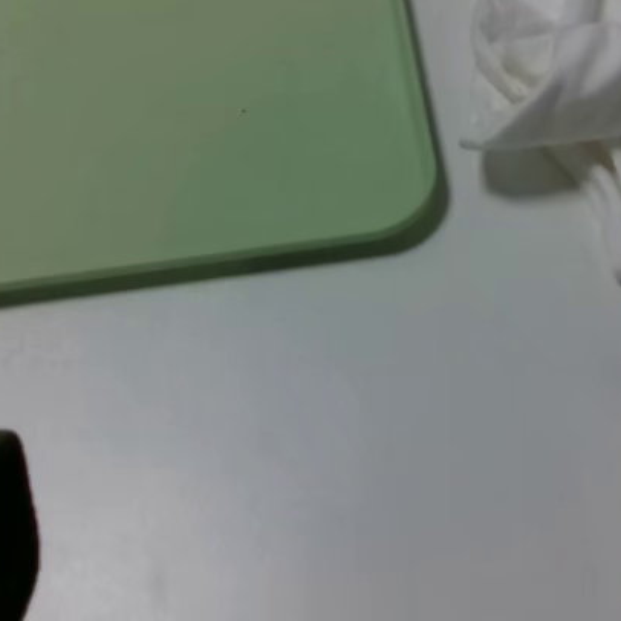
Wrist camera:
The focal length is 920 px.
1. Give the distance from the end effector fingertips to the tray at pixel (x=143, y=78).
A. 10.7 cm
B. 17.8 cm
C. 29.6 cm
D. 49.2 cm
C
